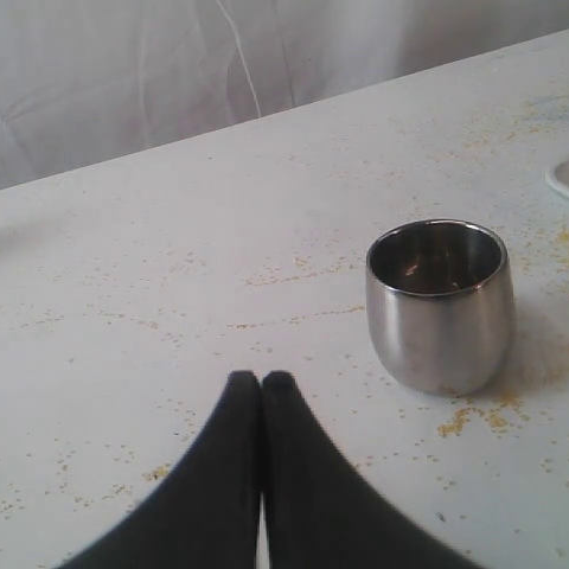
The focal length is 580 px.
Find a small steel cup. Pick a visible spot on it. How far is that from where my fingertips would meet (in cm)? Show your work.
Where the fingertips would meet: at (260, 414), depth: about 12.0 cm
Small steel cup: at (439, 279), depth: about 32.5 cm
Forward = object depth - fingertip depth = 32.5 - 12.0 = 20.5 cm
Right of the fingertips: about 10.2 cm
Down from the fingertips: about -2.1 cm
Distance = sqrt(forward^2 + right^2 + down^2) = sqrt(20.5^2 + 10.2^2 + (-2.1)^2) = 23.0 cm
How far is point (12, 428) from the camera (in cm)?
37.1
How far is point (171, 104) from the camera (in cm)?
78.1
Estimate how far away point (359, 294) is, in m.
0.395
